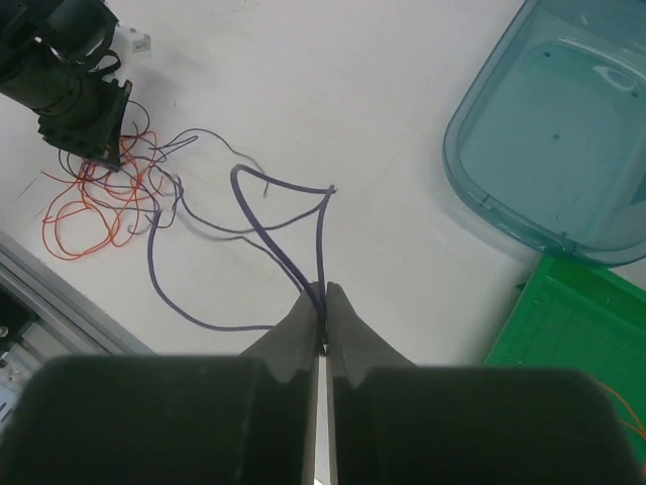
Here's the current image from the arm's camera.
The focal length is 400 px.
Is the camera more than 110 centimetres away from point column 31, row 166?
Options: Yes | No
No

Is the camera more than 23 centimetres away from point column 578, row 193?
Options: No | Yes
Yes

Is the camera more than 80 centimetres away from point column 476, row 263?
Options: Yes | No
No

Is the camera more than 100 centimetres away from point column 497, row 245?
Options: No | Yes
No

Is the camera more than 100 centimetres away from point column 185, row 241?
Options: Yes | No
No

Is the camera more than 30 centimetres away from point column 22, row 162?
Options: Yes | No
Yes

